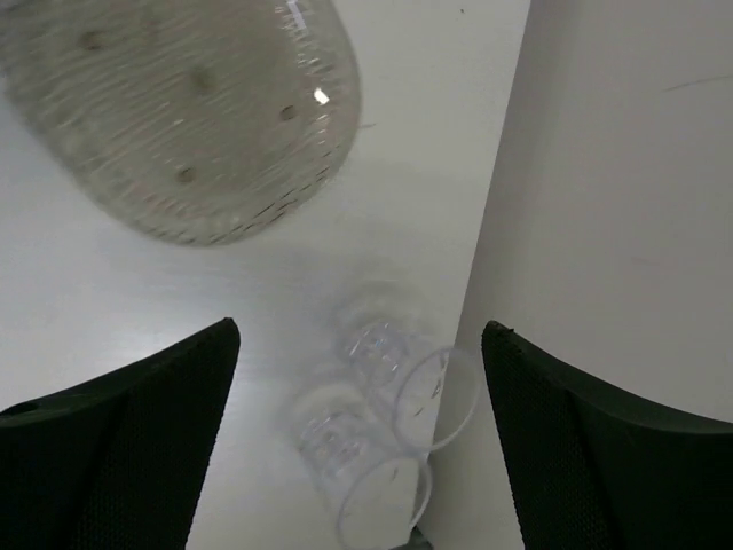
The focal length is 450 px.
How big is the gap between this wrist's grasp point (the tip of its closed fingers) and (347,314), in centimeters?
13.8

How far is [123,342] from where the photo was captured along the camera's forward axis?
0.22 m

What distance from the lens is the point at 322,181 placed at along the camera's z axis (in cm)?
25.5

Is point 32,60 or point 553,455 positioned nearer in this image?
point 553,455

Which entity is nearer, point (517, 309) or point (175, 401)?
point (175, 401)

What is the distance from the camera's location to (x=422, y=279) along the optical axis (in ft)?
1.02

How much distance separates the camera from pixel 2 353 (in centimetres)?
19.4

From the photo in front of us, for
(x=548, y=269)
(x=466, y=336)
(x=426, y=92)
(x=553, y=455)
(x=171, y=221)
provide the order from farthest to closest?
(x=466, y=336), (x=548, y=269), (x=426, y=92), (x=171, y=221), (x=553, y=455)

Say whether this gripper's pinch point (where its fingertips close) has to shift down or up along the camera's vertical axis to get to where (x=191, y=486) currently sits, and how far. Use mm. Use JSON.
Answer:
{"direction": "down", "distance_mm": 35}

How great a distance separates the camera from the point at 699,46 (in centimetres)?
24.7

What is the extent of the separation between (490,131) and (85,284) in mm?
262

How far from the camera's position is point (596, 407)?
0.254 feet

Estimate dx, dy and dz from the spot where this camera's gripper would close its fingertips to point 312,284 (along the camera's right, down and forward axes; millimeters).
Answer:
(-33, -11, 118)

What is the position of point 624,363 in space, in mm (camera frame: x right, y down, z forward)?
(149, 55, 269)

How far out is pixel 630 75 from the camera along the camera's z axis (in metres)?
0.28

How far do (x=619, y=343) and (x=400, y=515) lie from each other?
0.722 ft

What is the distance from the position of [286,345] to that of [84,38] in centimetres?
17.7

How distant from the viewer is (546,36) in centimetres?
31.4

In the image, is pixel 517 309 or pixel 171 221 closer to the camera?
pixel 171 221

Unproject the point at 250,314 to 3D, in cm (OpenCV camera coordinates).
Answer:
(-7.1, 2.4, 25.1)

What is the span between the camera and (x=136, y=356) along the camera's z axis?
0.23 meters

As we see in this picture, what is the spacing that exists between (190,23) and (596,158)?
0.25 m

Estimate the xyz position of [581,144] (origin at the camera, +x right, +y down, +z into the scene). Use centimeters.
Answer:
(13.8, -8.5, 30.1)

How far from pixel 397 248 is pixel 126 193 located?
0.16 metres

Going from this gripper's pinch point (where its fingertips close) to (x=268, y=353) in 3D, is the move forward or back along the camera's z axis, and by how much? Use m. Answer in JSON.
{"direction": "forward", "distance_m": 0.114}

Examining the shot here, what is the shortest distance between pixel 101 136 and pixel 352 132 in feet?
0.41

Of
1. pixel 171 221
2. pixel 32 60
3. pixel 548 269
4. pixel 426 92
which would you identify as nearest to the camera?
pixel 32 60
